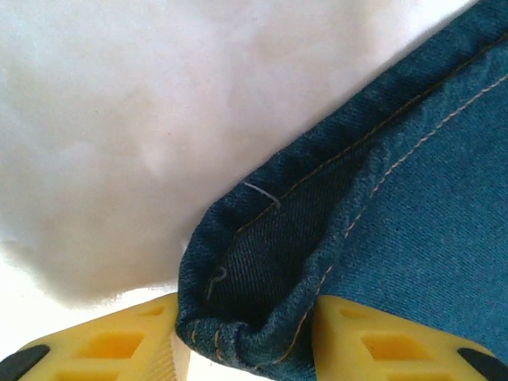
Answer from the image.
fingertips to the stitched denim, full move in tool frame pls
Report lengths in inches.
2.0 in to the right; 0.5 in up; 1.2 in forward
